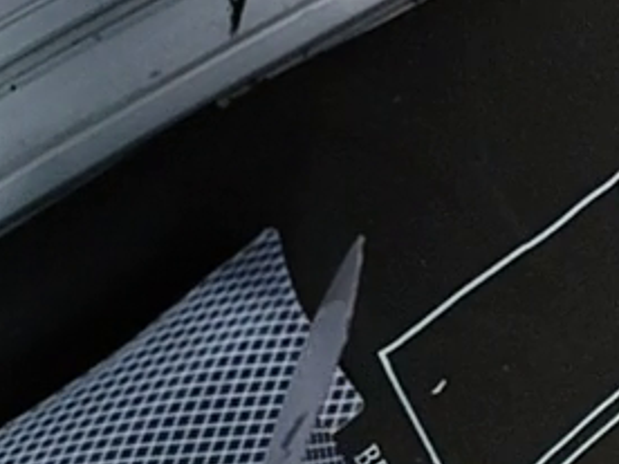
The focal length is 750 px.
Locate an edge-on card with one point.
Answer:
(303, 377)

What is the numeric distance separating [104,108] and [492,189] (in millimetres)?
114

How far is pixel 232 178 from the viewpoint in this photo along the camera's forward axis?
6.84 inches

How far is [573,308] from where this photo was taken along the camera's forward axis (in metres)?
0.222

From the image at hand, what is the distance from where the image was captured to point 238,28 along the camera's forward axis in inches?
8.93

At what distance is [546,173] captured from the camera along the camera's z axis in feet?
0.690

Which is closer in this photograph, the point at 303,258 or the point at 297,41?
the point at 303,258

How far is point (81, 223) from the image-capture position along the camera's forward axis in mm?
162

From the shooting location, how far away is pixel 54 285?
0.160 meters

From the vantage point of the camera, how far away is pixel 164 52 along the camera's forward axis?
221 mm

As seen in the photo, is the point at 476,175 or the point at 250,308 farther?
the point at 476,175

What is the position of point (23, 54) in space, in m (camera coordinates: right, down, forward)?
(-0.085, -0.053, 0.209)

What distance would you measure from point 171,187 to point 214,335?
3.5cm

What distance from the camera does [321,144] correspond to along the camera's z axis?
0.181 meters

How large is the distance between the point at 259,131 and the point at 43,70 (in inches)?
3.18

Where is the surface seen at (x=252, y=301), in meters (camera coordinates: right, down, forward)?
(-0.013, 0.016, 0.172)

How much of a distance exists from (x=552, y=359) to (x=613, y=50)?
9.6cm
